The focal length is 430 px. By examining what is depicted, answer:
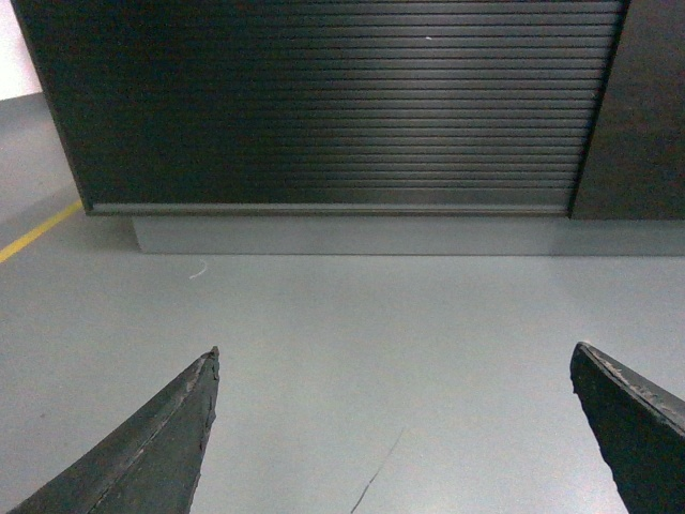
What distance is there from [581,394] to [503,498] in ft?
2.237

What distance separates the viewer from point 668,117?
999 mm

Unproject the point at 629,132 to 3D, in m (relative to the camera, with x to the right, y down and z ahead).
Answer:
(0.663, -0.319, 1.019)

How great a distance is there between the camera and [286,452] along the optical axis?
28.81 inches

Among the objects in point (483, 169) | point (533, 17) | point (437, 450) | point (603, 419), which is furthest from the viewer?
point (483, 169)

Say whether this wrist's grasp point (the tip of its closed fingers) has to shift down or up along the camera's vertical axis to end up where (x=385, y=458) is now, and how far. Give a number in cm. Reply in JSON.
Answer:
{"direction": "down", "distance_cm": 30.4}

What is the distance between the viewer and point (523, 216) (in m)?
1.159

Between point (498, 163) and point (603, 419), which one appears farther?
point (498, 163)

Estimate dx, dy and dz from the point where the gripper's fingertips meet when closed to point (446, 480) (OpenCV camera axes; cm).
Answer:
(14.4, 32.4, 58.8)

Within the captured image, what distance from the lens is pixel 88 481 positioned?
0.214 feet

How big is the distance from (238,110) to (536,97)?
0.717 m

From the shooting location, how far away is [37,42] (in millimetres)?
986

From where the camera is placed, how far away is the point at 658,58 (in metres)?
0.940

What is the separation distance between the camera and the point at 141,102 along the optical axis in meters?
1.043

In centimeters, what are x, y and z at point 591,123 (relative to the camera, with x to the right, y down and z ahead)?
(57.6, -34.2, 102.9)

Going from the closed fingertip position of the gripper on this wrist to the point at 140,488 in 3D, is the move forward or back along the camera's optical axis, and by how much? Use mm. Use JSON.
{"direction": "back", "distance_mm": 30}

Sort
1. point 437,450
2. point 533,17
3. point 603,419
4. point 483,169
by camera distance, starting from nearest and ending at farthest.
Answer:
point 603,419, point 437,450, point 533,17, point 483,169

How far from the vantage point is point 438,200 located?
1.149m

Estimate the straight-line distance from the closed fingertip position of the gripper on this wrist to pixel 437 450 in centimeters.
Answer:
71.2

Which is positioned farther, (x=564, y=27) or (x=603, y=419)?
(x=564, y=27)

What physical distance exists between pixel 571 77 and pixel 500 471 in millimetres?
864

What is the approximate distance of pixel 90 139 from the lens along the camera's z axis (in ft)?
3.601

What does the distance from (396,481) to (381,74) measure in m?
0.855

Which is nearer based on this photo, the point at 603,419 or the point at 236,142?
the point at 603,419

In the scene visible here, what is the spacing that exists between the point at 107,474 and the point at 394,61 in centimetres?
105.6

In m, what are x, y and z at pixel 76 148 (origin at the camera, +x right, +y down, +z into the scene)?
(-0.722, -0.307, 1.113)

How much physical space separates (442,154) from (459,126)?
78 millimetres
